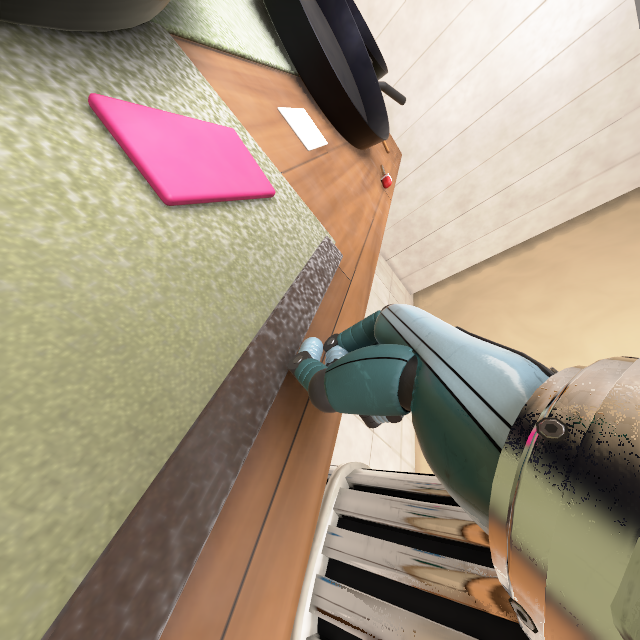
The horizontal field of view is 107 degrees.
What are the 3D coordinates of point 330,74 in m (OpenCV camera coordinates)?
(0.017, -0.400, 0.384)

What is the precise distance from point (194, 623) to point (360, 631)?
25.1cm

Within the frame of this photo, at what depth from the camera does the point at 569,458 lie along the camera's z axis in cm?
3.5

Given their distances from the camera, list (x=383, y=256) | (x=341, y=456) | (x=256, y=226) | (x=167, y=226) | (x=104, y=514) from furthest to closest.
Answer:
1. (x=383, y=256)
2. (x=341, y=456)
3. (x=256, y=226)
4. (x=167, y=226)
5. (x=104, y=514)

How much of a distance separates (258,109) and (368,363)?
32.1 centimetres

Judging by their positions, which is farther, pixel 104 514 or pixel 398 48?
pixel 398 48

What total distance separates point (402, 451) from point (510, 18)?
284.2cm

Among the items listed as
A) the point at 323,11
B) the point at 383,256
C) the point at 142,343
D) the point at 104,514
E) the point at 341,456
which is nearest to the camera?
the point at 104,514

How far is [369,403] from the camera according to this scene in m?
0.081

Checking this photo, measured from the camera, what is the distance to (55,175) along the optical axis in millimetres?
97

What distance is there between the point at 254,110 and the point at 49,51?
18.1cm

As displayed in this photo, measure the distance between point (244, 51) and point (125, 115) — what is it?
0.875 ft

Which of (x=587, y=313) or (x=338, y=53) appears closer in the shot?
(x=338, y=53)

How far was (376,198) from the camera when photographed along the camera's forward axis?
494mm

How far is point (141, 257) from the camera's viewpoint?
4.30 inches

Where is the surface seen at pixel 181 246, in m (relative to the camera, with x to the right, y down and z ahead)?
(-0.074, -0.039, 0.126)

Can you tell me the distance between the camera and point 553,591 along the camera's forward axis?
3.1cm

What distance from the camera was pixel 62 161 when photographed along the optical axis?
10.1cm

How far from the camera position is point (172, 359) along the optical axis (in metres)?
0.102

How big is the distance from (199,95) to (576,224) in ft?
9.981

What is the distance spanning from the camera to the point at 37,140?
0.320ft

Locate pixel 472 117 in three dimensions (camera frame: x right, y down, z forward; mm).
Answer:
(1177, -1562, 1819)

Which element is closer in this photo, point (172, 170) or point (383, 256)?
point (172, 170)
